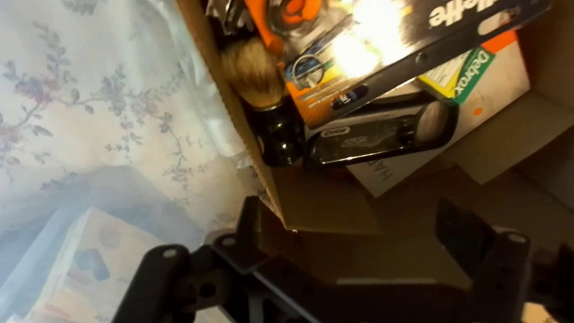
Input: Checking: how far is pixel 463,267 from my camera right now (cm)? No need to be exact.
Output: approx. 14 cm
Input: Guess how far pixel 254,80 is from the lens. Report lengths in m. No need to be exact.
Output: approx. 0.25 m
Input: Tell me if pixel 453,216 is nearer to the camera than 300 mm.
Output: yes
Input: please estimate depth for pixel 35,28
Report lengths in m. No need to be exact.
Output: approx. 0.24 m
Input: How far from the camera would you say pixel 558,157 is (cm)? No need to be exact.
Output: approx. 30 cm
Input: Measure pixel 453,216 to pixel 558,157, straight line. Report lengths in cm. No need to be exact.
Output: approx. 24 cm
